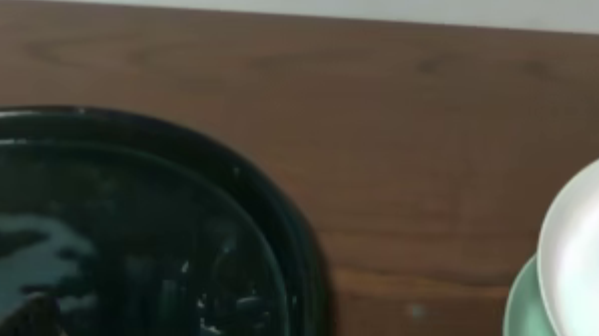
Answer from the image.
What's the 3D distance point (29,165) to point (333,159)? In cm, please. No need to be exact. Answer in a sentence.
Point (29,165) and point (333,159) are 18 cm apart.
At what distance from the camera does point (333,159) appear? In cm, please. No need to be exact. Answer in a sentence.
The camera sees point (333,159) at a depth of 41 cm.
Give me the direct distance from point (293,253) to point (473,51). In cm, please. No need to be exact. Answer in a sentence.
Between point (293,253) and point (473,51), the distance is 30 cm.
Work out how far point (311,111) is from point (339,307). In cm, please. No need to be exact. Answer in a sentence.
The distance separating point (311,111) and point (339,307) is roughly 18 cm.
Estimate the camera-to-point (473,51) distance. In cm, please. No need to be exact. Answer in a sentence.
In camera coordinates, point (473,51) has a depth of 54 cm.
